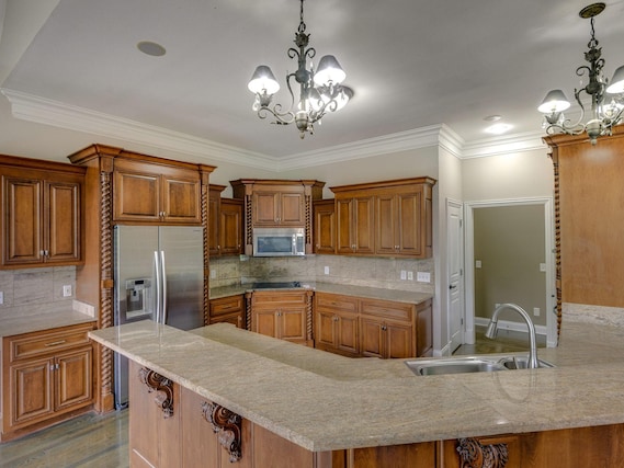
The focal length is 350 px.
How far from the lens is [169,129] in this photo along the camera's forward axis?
444cm

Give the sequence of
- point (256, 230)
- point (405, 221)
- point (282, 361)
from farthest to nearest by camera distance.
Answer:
1. point (256, 230)
2. point (405, 221)
3. point (282, 361)

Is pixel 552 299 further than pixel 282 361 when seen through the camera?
Yes

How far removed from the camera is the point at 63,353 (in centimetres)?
311

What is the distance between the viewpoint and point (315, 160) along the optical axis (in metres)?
5.59

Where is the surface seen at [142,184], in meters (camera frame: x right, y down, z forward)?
(-1.72, -0.50, 3.54)

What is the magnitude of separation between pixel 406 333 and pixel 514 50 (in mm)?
2932

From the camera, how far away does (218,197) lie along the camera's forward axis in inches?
188

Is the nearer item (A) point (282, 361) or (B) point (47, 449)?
(A) point (282, 361)

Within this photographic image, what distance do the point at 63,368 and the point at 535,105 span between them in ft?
17.1

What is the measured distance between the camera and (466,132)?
4466 mm

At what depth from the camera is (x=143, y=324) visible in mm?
2170

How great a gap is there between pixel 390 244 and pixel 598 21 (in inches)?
112

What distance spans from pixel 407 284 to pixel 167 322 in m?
2.96

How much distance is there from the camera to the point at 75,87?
10.2 feet

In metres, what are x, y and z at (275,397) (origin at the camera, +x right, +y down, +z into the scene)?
(-0.12, 0.54, 1.15)

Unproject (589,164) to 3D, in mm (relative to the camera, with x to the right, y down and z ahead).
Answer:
(2121, -528, 2622)

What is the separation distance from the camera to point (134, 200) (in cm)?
347

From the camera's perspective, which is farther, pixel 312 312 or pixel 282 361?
pixel 312 312

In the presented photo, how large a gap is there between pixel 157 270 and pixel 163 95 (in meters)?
1.72

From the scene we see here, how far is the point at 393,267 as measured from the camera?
15.6 ft

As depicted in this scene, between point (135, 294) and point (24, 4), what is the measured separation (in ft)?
8.05

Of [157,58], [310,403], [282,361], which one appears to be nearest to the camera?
[310,403]
